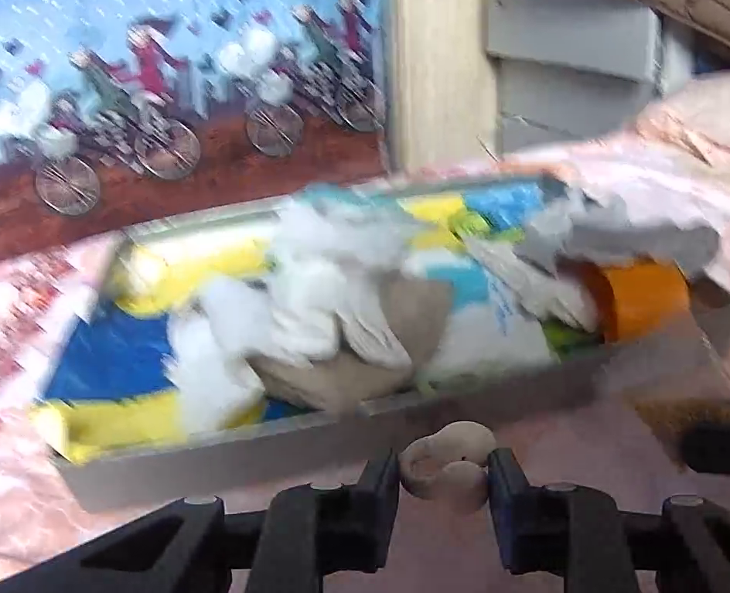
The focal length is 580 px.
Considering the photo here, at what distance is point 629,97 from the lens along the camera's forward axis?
0.873m

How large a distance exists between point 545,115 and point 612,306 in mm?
912

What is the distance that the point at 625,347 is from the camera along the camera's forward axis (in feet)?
0.907

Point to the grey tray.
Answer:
[313,438]

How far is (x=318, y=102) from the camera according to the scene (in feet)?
3.557

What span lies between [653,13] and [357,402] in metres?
0.826

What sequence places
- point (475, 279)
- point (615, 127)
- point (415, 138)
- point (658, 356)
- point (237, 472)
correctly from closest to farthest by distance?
point (237, 472) < point (658, 356) < point (475, 279) < point (615, 127) < point (415, 138)

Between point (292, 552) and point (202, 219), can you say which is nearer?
point (292, 552)

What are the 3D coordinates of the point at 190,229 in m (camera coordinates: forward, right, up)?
(0.490, -0.154, 0.059)

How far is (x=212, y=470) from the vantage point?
24.9cm

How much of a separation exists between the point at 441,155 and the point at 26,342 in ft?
3.293

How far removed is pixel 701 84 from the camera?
2.442 feet

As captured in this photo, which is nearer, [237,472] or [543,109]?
[237,472]

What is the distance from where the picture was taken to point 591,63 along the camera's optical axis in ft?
2.940

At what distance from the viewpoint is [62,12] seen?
2.615 ft

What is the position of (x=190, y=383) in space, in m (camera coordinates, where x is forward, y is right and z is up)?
(0.284, -0.090, -0.043)

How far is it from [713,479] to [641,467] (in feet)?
0.116

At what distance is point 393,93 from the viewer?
1135mm

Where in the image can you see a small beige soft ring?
[447, 465]
